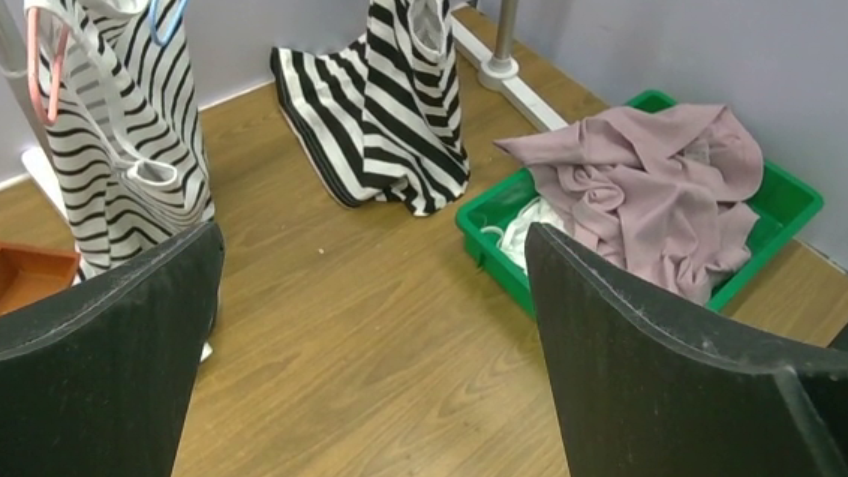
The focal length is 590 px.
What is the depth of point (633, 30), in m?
0.83
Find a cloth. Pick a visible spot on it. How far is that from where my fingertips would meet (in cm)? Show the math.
Where the fingertips would meet: pixel (372, 237), depth ≈ 14.9 cm
Cloth: pixel (649, 189), depth ≈ 66.6 cm
Forward = object depth - fingertip depth = 66.6 - 14.9 = 51.7 cm
Right of the fingertips ≈ 29.3 cm
Down from the fingertips ≈ 1.1 cm
Distance = sqrt(forward^2 + right^2 + down^2) = sqrt(51.7^2 + 29.3^2 + 1.1^2) = 59.4 cm
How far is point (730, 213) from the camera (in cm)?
68.6
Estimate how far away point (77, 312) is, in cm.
8.8
